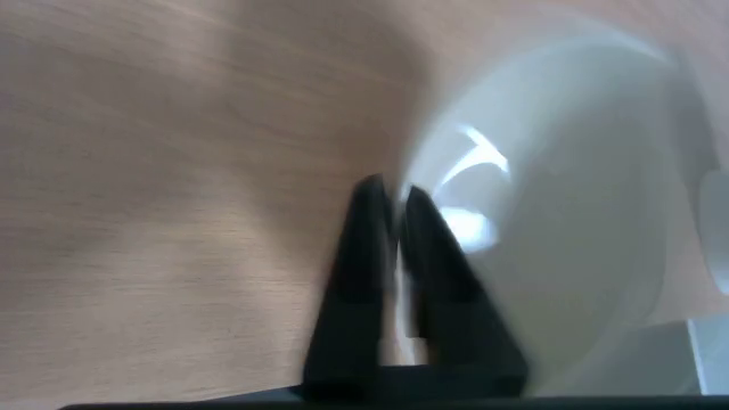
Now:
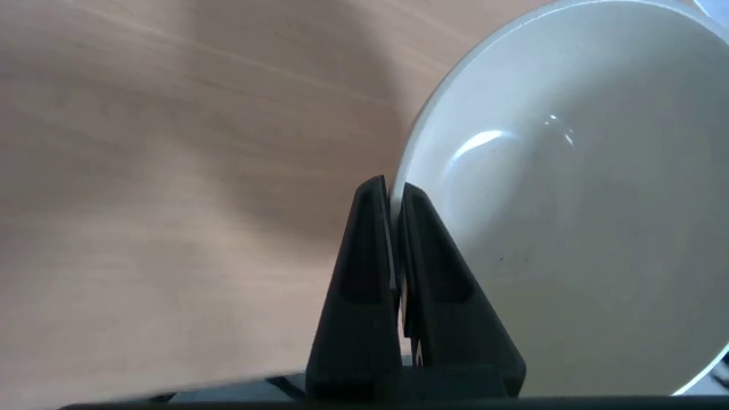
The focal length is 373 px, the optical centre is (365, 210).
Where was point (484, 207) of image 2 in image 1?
[509, 204]
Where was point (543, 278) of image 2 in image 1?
[571, 282]
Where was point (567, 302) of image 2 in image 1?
[598, 309]
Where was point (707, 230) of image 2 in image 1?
out of view
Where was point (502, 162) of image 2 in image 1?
[531, 154]
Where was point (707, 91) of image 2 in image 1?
out of view
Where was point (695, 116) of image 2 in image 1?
out of view
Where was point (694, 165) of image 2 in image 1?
out of view
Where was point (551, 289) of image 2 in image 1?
[580, 295]
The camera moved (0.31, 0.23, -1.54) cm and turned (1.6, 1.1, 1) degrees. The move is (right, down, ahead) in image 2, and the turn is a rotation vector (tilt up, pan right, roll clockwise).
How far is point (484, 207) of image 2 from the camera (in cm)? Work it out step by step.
Match in image 1: (509, 204)
Lens distortion: small
Corrected for the turn = (509, 204) rotated by (-1.6, -1.1, -1) degrees = (501, 212)
Parallax in x = 501 − 484 = 17 px
Pixels from centre = 501 − 365 = 136 px
Depth = (focal length × move right − pixels from centre × move ahead) ÷ parallax = (373 × 0.31 − 136 × (-1.54)) ÷ 17 = (115.63 − (-209.44)) ÷ 17 = 325.07 ÷ 17 = 19.1 cm
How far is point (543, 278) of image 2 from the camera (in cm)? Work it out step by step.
Match in image 1: (571, 282)
Lens distortion: small
Corrected for the turn = (571, 282) rotated by (-1.6, -1.1, -1) degrees = (564, 289)
Parallax in x = 564 − 543 = 21 px
Pixels from centre = 564 − 365 = 199 px
Depth = (focal length × move right − pixels from centre × move ahead) ÷ parallax = (373 × 0.31 − 199 × (-1.54)) ÷ 21 = (115.63 − (-306.46)) ÷ 21 = 422.09 ÷ 21 = 20.1 cm
